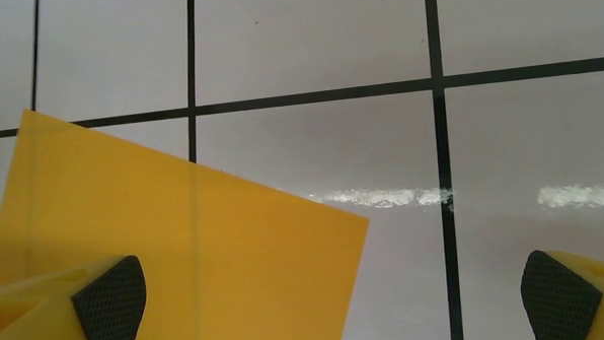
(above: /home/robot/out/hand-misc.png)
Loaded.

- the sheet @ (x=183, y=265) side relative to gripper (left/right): left
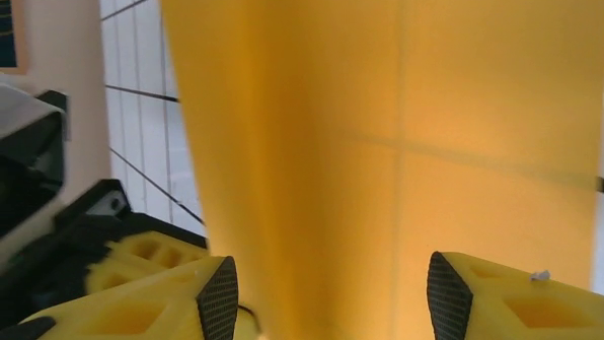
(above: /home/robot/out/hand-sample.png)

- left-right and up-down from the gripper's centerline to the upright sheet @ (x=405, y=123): 29 millimetres to the right / 5 millimetres up
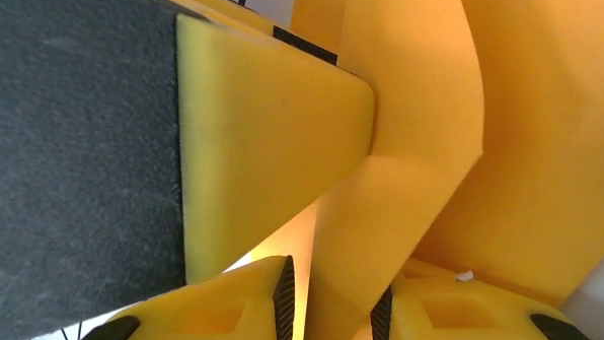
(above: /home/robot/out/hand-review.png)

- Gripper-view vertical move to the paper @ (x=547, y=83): up
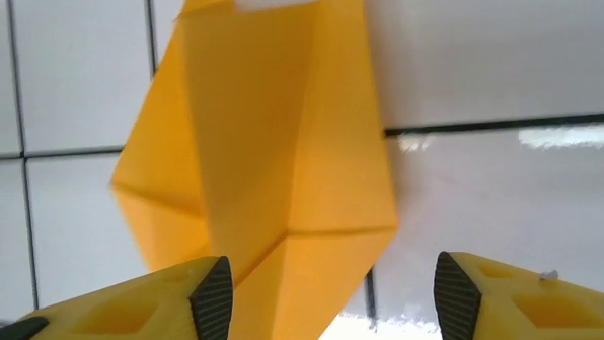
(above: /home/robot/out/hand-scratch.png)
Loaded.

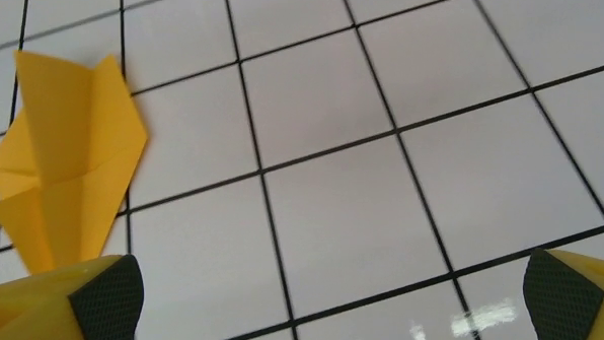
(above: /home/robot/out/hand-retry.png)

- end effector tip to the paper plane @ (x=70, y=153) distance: 280 millimetres
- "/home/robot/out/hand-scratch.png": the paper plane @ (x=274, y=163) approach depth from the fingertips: 66 millimetres
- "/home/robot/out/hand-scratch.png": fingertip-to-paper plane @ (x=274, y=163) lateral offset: 22 millimetres to the left
